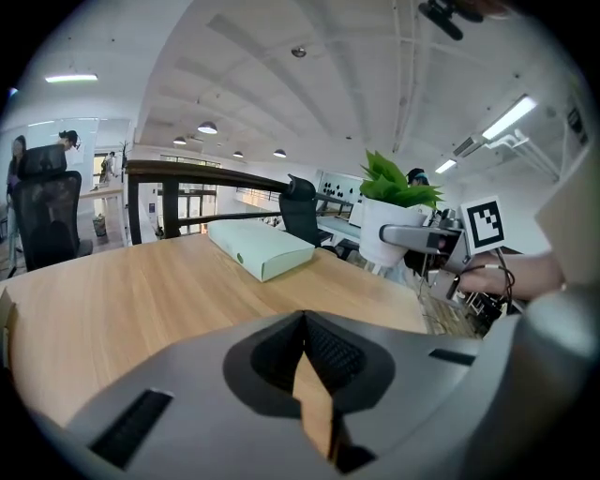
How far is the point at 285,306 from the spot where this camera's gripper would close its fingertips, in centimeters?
19.1

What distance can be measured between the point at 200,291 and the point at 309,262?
1.131 feet

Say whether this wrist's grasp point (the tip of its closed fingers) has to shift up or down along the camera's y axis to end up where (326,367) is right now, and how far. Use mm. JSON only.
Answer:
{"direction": "down", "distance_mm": 24}

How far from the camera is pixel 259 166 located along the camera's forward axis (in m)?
6.326

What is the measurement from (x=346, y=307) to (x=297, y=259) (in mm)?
195

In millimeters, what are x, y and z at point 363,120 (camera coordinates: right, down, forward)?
(1805, -3485, 3116)

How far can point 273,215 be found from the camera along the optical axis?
1028mm

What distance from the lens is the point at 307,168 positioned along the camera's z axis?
5.586 m

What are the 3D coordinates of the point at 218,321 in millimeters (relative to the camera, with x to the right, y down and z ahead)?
(-138, 135, 202)

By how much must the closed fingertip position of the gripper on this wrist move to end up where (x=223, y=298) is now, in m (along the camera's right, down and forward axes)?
(-0.161, 0.061, 0.141)

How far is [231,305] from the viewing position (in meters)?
0.242

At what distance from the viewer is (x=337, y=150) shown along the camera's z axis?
4718mm

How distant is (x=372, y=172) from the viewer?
18.2cm

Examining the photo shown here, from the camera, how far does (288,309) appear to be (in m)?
0.270

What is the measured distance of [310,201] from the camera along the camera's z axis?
1150mm

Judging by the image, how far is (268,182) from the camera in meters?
0.827

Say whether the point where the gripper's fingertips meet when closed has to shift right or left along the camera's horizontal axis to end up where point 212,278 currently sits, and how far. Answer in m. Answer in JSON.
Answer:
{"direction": "left", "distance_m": 0.212}

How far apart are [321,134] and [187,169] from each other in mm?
5839

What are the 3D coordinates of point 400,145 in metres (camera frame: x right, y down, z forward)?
(3.187, -3.050, 3.412)

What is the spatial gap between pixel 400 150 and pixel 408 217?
5.694 m

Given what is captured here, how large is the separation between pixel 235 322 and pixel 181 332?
0.298ft

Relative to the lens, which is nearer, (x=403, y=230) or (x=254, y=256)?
(x=403, y=230)

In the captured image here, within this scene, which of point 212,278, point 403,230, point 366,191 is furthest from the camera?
point 212,278

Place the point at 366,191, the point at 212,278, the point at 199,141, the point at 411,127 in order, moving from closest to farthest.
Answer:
the point at 366,191
the point at 212,278
the point at 411,127
the point at 199,141

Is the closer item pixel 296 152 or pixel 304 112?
pixel 304 112

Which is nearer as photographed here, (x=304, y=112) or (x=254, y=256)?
(x=254, y=256)

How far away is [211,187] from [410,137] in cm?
821.9
